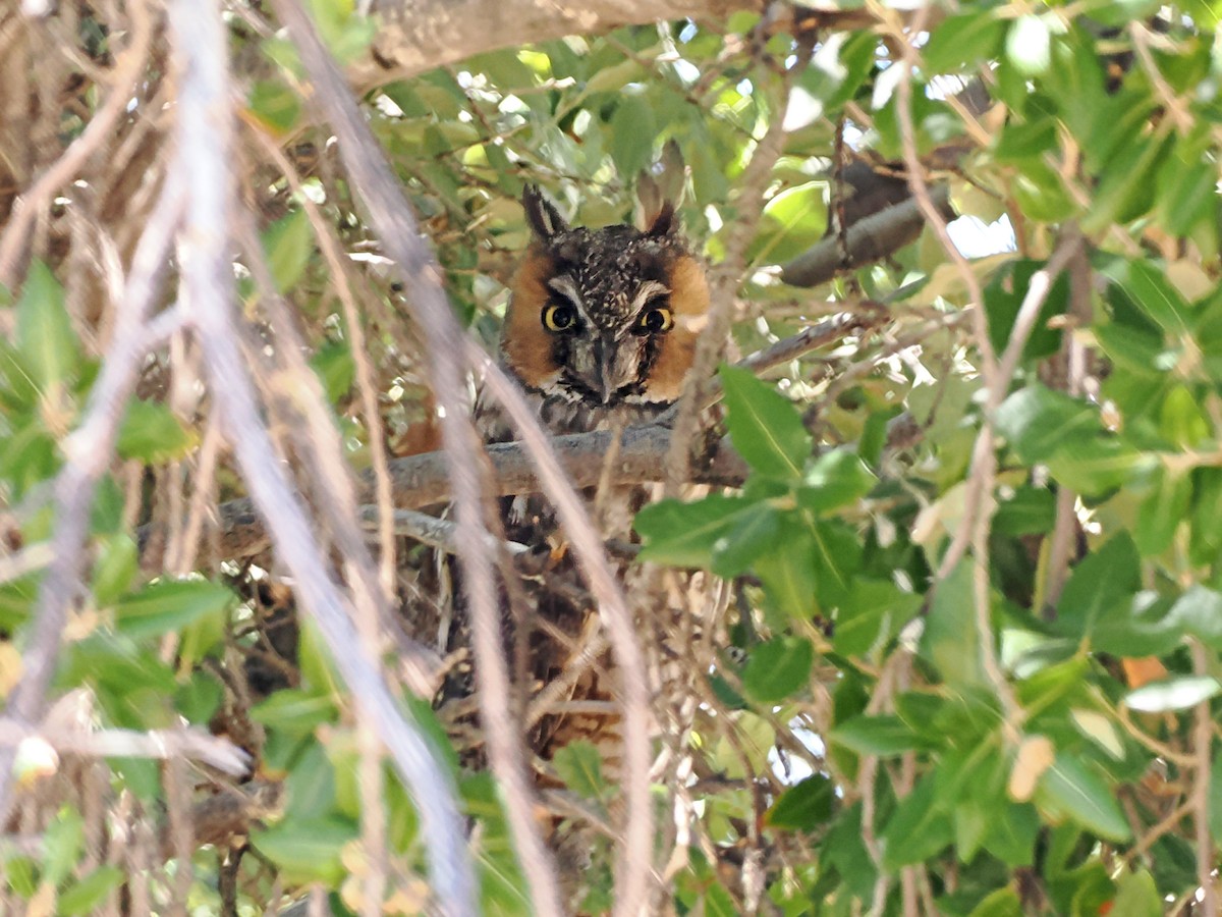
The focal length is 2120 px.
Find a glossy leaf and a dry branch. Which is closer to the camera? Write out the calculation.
Glossy leaf: at (45, 330), depth ~ 75.7 cm
Dry branch: at (506, 479), depth ~ 119.9 cm
Comparison: 75.7 < 119.9
Closer: glossy leaf
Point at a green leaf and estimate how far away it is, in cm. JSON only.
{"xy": [954, 632], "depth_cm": 79.3}
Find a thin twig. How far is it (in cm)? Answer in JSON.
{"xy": [721, 299], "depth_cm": 100.7}
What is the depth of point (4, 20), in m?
1.01
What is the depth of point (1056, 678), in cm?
77.9
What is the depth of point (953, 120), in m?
0.92
